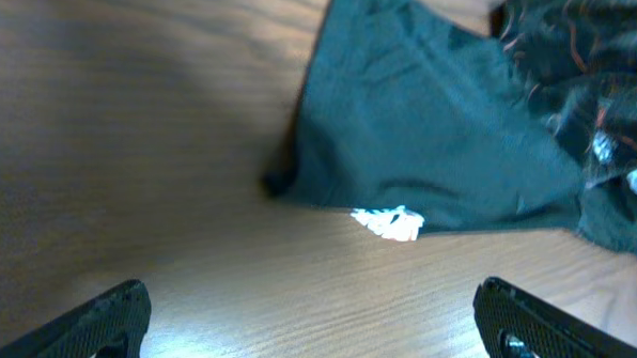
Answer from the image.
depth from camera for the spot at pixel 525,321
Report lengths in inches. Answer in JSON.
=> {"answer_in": 3.0}
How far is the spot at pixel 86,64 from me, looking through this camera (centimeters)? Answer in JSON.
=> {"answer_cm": 11.7}
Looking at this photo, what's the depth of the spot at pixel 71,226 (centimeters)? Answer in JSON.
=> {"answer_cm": 11.0}
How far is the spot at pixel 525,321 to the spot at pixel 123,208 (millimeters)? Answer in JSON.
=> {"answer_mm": 122}
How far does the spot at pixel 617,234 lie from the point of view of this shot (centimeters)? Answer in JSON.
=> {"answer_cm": 31.5}
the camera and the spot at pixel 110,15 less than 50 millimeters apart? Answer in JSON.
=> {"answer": false}
